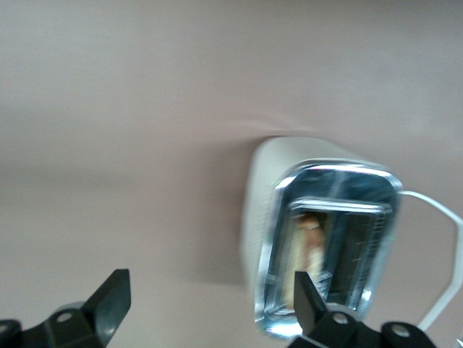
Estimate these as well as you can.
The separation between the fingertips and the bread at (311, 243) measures 19.8 centimeters.
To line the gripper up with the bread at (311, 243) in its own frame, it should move 10.5 centimeters to the right and 4.0 centimeters down.
